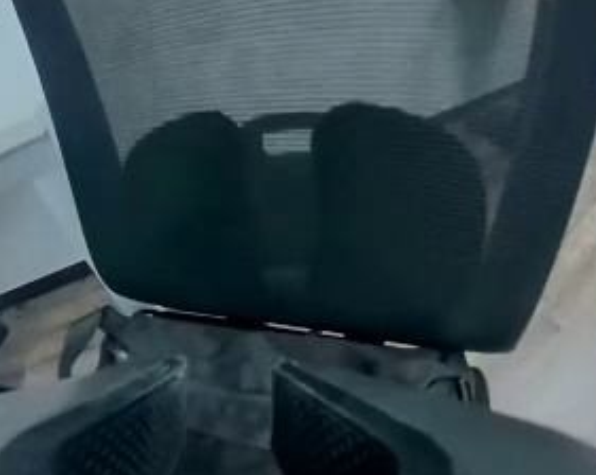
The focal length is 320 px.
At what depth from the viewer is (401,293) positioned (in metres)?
0.29

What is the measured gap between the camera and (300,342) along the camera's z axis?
1.130ft

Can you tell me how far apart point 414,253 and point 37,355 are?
1135 millimetres

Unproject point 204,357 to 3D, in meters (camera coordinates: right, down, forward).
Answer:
(-0.102, 0.139, 0.346)

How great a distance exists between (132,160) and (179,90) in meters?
0.08

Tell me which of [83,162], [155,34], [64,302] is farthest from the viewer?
[64,302]

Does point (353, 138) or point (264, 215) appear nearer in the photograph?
point (353, 138)

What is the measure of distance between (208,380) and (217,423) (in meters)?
0.05

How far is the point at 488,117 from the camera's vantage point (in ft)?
0.63

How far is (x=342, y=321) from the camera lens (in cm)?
32.2

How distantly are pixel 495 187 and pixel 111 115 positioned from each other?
309 millimetres

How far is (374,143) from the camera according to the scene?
0.22 m

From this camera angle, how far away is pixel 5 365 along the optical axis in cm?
77.5

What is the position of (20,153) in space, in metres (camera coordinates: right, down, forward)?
(-0.289, -0.086, 0.249)

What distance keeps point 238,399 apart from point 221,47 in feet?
1.05

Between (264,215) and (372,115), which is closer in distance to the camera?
(372,115)

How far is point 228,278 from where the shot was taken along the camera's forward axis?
1.012 ft

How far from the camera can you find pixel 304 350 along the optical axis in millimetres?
336

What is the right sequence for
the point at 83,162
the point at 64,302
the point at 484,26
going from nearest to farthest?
the point at 484,26 → the point at 83,162 → the point at 64,302

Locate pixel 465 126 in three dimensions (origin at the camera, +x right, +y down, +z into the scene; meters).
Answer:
(0.112, -0.070, 0.199)

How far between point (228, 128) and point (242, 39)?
2.58 inches

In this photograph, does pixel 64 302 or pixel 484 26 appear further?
pixel 64 302

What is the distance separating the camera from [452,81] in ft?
0.61
